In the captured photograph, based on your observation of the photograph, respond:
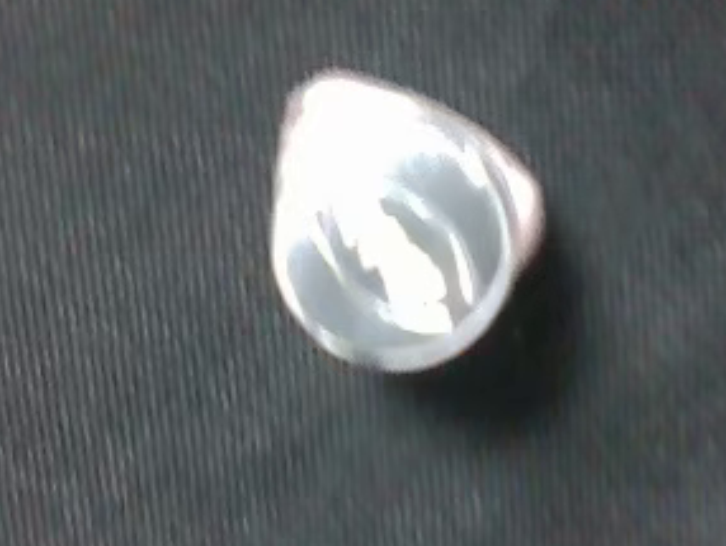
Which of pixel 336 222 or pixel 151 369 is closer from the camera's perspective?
pixel 336 222

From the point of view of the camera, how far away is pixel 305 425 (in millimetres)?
280

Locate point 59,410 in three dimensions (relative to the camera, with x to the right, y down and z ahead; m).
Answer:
(-0.056, 0.025, 0.281)

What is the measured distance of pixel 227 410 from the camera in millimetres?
280

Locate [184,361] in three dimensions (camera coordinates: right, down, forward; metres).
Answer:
(-0.033, 0.016, 0.279)

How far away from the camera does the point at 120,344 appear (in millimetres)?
279

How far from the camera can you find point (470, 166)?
19.2cm

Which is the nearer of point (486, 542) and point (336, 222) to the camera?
point (336, 222)

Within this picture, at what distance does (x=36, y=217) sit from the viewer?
276 millimetres

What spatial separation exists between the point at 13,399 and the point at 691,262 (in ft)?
0.41

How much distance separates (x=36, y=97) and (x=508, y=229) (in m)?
0.11

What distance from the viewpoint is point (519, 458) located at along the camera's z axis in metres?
0.28

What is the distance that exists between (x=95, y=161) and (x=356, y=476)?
0.244ft

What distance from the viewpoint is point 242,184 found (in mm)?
274

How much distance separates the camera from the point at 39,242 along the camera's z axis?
10.88 inches

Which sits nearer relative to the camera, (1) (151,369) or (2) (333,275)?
(2) (333,275)

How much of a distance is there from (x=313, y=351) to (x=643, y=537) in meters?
0.07

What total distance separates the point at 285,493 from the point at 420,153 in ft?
0.36

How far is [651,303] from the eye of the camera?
0.905 feet

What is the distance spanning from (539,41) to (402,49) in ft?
0.08

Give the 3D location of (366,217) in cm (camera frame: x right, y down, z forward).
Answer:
(0.0, -0.7, 19.1)
